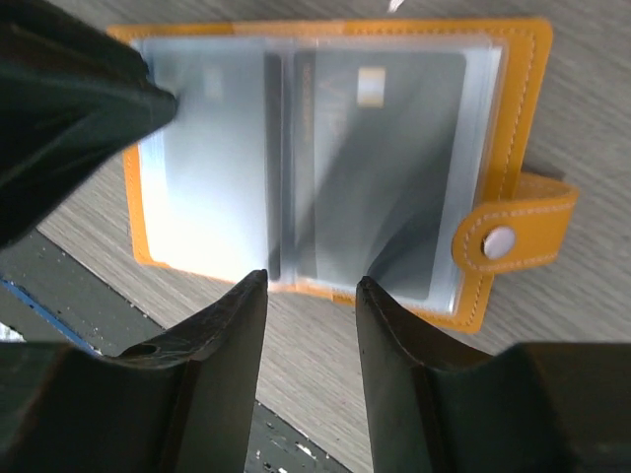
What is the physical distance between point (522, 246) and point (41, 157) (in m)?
0.141

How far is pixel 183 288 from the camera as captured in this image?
0.644ft

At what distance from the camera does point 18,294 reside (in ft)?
0.839

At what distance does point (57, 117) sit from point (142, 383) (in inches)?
3.68

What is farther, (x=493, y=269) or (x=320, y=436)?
(x=320, y=436)

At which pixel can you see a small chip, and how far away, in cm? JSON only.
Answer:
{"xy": [371, 88], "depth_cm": 12.1}

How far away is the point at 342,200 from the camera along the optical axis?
13.7cm

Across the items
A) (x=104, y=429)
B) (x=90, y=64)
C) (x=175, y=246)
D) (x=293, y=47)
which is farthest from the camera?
(x=175, y=246)

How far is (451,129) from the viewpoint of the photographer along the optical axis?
116 mm

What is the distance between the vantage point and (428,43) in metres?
0.112

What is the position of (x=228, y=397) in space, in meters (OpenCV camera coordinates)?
(-0.019, 0.035, 0.084)

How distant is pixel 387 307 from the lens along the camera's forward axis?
10.7 cm

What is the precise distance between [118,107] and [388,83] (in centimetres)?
8.5

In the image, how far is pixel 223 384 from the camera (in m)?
0.080

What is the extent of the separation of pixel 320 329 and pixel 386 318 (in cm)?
8.0

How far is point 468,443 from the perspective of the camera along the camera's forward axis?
0.048 m

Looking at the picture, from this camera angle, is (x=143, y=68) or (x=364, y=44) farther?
(x=143, y=68)

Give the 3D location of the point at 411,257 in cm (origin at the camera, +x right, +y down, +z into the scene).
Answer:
(3.3, 0.8, 13.5)
